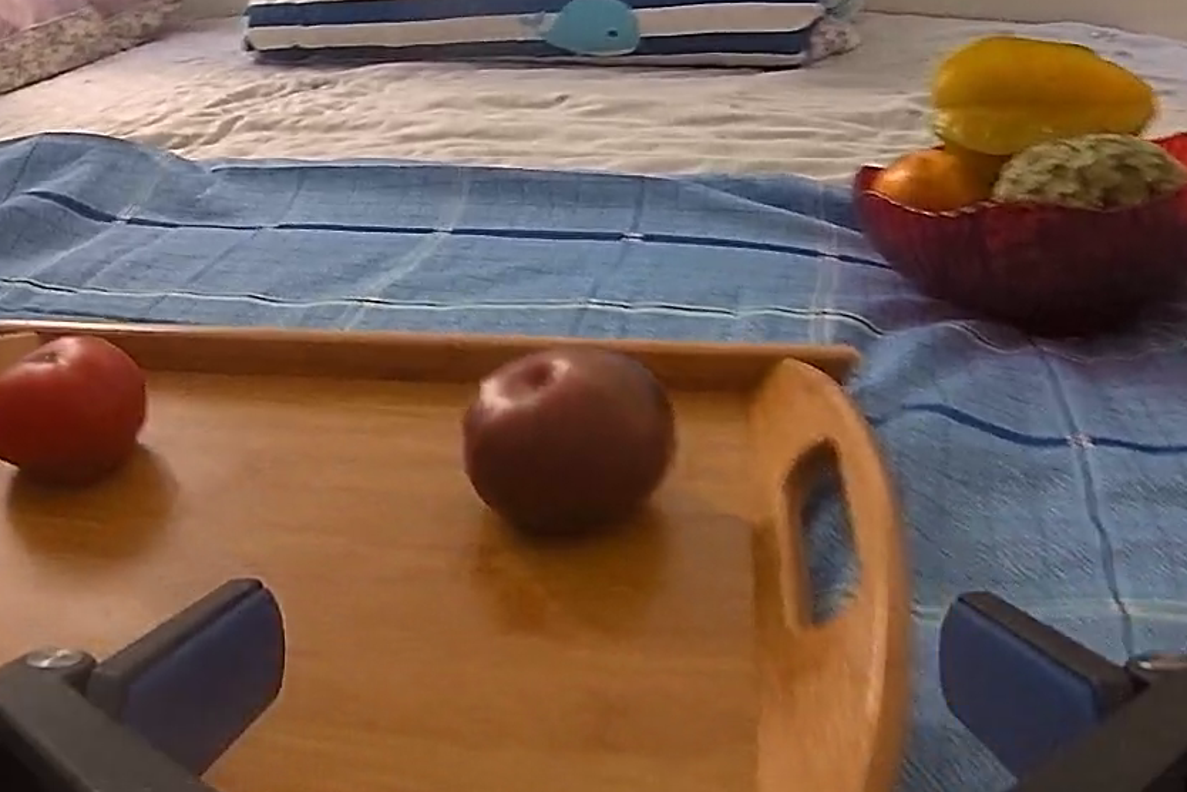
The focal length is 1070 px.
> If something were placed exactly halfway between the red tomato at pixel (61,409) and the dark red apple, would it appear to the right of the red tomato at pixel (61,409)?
yes
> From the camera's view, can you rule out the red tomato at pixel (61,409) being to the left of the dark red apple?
no
